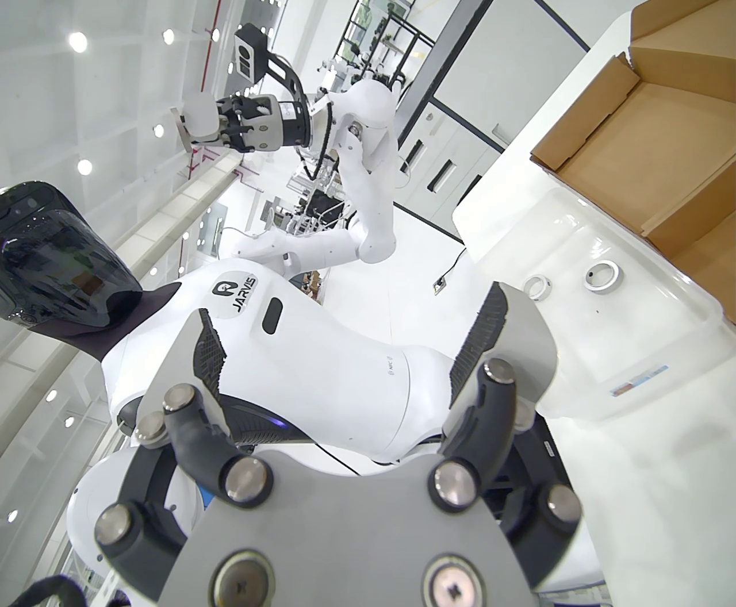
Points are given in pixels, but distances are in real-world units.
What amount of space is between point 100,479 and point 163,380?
311mm

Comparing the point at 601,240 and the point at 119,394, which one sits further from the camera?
the point at 601,240

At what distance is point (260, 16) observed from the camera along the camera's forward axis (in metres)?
3.854

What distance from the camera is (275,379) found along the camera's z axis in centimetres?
37.2

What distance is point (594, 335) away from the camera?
373mm

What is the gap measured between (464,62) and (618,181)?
0.624m

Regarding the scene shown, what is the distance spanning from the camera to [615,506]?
0.278 metres

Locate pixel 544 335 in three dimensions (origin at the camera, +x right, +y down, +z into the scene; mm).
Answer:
(56, 12, 79)

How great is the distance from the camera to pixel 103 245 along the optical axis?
1.326 feet

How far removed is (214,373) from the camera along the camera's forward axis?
99mm

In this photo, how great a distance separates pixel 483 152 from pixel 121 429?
3.746 ft

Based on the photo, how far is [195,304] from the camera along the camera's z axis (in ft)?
1.233

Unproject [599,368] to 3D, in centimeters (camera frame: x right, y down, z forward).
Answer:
(33.4, 10.0, 35.2)

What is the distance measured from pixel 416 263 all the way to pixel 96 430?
5.051 m

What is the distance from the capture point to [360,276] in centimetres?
371.9

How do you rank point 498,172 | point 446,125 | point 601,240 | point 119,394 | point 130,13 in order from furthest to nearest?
1. point 130,13
2. point 446,125
3. point 498,172
4. point 601,240
5. point 119,394

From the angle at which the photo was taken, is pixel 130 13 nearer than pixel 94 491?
No

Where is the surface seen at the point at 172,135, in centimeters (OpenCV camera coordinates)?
(-279.0, -247.0, 415.7)

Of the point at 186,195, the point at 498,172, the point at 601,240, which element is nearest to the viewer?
the point at 601,240

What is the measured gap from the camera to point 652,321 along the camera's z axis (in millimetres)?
314

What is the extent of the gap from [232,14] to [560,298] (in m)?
5.738

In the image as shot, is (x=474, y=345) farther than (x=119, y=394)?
No

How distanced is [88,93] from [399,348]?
437.8 centimetres
